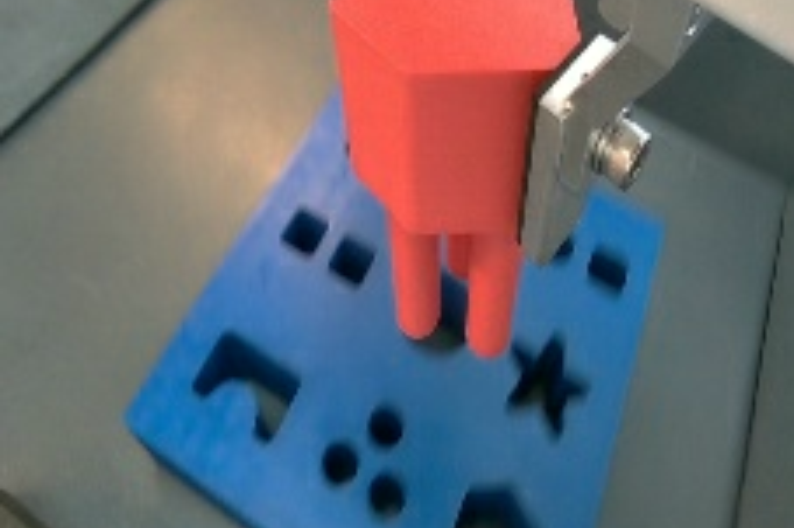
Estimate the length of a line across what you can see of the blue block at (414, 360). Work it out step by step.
Actual span ~ 22.4 cm
Opposite edges: (239, 245), (604, 486)
Apparent span = sqrt((604 - 239)**2 + (486 - 245)**2) = 437 px
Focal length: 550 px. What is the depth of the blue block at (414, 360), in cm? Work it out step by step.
Distance from the camera = focal length * actual span / apparent span = 550 * 22.4 / 437 = 28.2 cm
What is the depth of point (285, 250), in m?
0.320
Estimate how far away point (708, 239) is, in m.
0.406
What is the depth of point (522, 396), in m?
0.338
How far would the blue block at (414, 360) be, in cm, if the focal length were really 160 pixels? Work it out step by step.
Distance from the camera = focal length * actual span / apparent span = 160 * 22.4 / 437 = 8.2 cm
